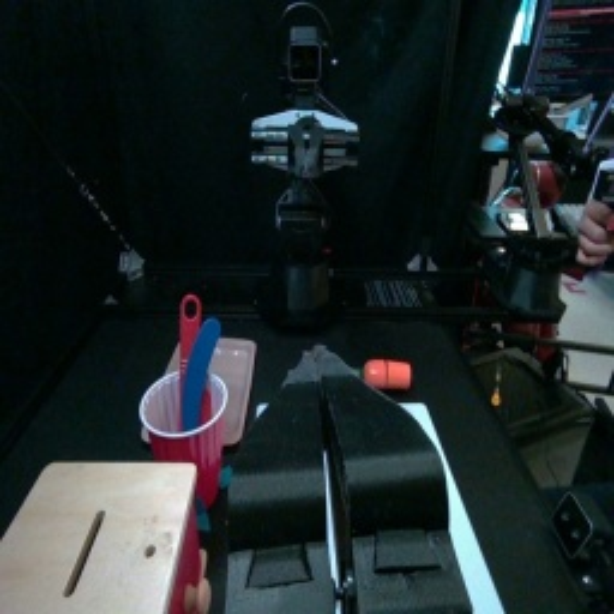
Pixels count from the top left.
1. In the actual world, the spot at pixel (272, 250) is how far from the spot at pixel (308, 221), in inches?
9.9
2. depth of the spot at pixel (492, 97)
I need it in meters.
0.657
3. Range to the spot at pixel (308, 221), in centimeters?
56.1
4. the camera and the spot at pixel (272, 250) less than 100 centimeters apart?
Yes
